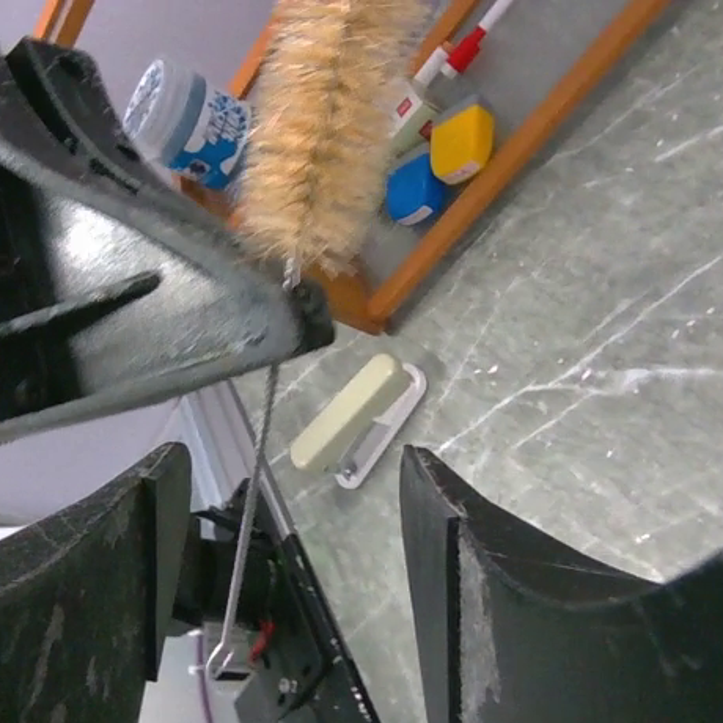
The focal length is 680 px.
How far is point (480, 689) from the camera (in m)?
0.073
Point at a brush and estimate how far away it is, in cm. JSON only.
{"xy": [340, 47], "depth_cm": 11.1}
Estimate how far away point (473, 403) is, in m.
0.447
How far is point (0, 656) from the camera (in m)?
0.060
